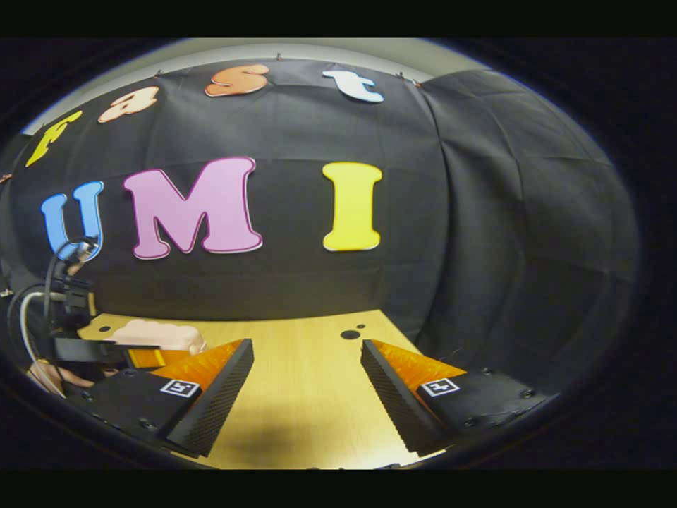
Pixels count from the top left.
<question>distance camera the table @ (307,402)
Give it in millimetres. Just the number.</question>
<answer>309</answer>
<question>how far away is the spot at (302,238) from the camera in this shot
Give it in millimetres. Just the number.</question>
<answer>525</answer>
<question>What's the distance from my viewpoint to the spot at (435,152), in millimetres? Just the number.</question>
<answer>558</answer>
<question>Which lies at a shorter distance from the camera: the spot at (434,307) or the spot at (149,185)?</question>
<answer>spot at (149,185)</answer>
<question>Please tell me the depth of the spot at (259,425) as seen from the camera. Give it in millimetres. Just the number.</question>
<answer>230</answer>
